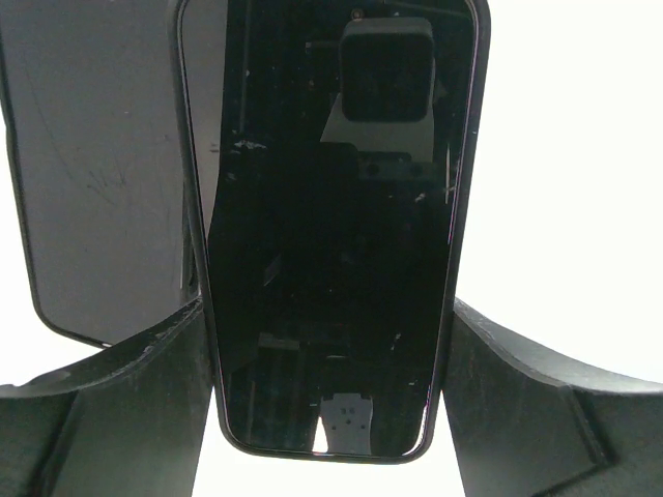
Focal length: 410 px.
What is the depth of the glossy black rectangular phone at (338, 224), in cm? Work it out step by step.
Physical size ≈ 6.9 cm
Endpoints: (213, 212), (460, 237)
Apparent size = √((460 − 213)² + (237 − 212)²) = 248 px
Depth = focal length × physical size ÷ apparent size = 410 × 6.9 ÷ 248 = 11.4 cm
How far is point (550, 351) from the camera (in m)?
0.092
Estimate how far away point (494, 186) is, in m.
0.136
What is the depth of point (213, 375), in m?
0.133
